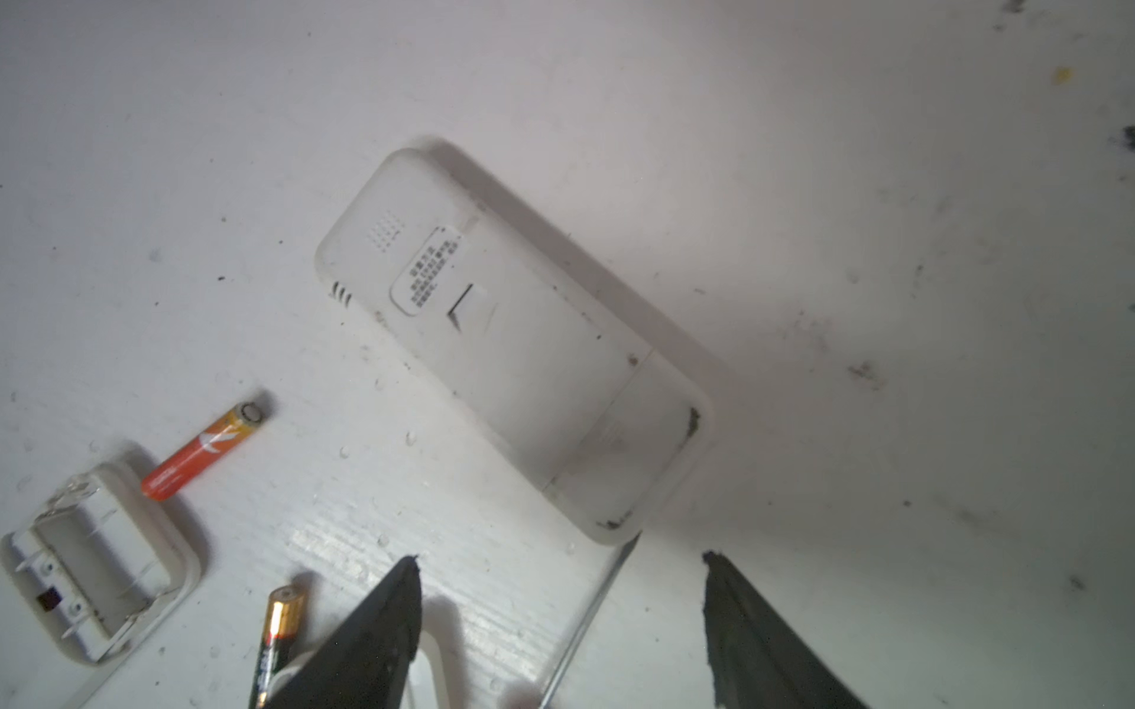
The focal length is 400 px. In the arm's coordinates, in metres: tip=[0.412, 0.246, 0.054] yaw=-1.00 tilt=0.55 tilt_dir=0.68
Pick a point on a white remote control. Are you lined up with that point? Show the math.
White remote control: at (510, 350)
Where the gripper would land: (569, 518)
Offset right in the picture ≈ -0.017 m
Offset up in the picture ≈ 0.051 m
Picture right, in the arm's axes = (cos(yaw), sin(yaw)) = (cos(-1.00), sin(-1.00)) = (0.540, -0.841)
Picture up, in the arm's axes = (-sin(yaw), cos(yaw)) = (0.841, 0.540)
Move = offset right · picture right + offset up · picture up = -0.017 · (0.540, -0.841) + 0.051 · (0.841, 0.540) = (0.034, 0.042) m
New position = tip + move = (0.412, 0.246) + (0.034, 0.042) = (0.446, 0.288) m
Distance to move = √(0.034² + 0.042²) = 0.054 m
Lined up (within 0.02 m)? 0.054 ≥ 0.02, so no
